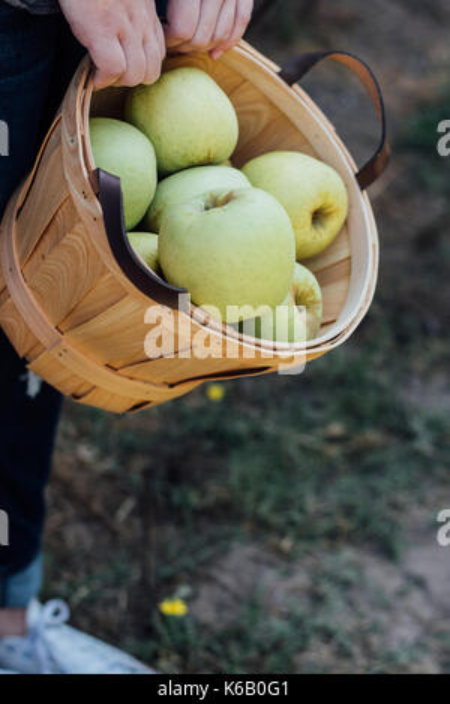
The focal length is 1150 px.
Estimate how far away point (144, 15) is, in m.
0.65
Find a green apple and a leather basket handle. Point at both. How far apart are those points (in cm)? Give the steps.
Green apple: pixel (230, 250), depth ≈ 65.2 cm
Leather basket handle: pixel (372, 92), depth ≈ 78.5 cm
Difference in the image plane ≈ 15.6 cm
Depth difference = 78.5 - 65.2 = 13.3 cm
Total distance = √(difference in the image plane² + depth difference²) = √(15.6² + 13.3²) = 20.5 cm
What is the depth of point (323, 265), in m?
0.81
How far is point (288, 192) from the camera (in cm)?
75.0
